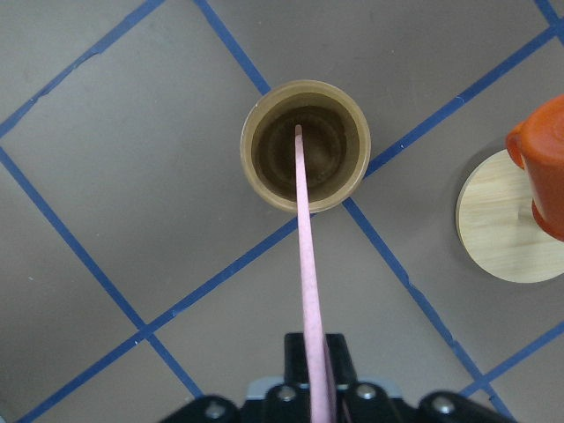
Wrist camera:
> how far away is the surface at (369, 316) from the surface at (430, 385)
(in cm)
about 9.4 centimeters
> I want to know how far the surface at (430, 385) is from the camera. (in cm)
about 40.4 centimeters
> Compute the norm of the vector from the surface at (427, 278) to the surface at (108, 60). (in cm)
about 36.2 centimeters
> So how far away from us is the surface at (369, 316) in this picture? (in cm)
about 39.7 centimeters
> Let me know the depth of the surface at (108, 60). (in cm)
about 37.6 centimeters
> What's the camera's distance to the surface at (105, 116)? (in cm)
about 38.3 centimeters
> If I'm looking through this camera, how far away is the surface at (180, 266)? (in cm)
about 39.9 centimeters
